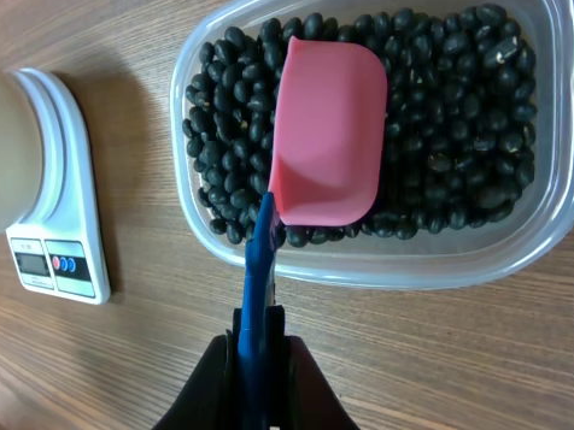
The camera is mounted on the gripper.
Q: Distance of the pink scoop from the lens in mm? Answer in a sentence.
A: Along the camera's viewing axis, the pink scoop is 134 millimeters out.
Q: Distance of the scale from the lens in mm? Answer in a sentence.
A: Along the camera's viewing axis, the scale is 368 millimeters out.
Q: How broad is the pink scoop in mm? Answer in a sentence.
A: The pink scoop has a width of 39 millimeters.
